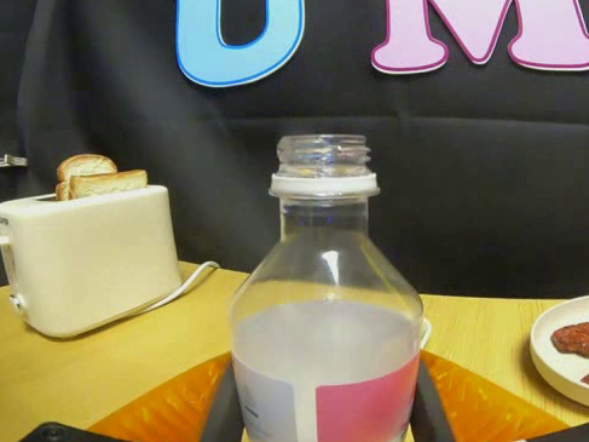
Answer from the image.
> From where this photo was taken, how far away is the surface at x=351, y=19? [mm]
The surface at x=351, y=19 is at a depth of 524 mm.
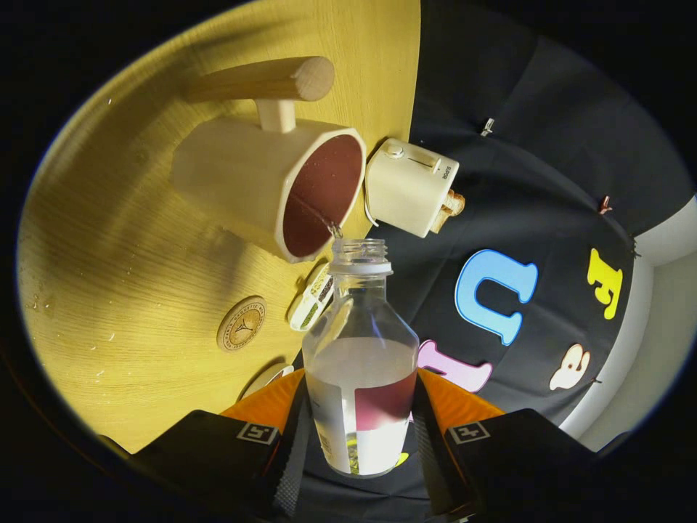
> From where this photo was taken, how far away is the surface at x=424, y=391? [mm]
The surface at x=424, y=391 is at a depth of 100 mm.
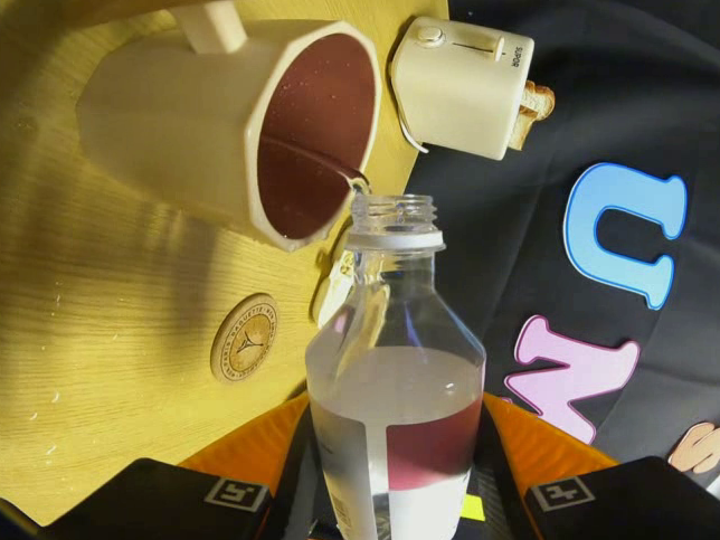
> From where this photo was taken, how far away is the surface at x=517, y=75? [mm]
The surface at x=517, y=75 is at a depth of 318 mm.
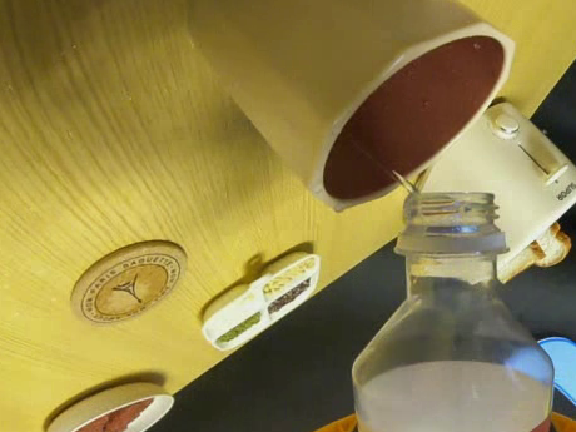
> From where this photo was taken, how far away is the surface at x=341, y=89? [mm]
The surface at x=341, y=89 is at a depth of 90 mm.
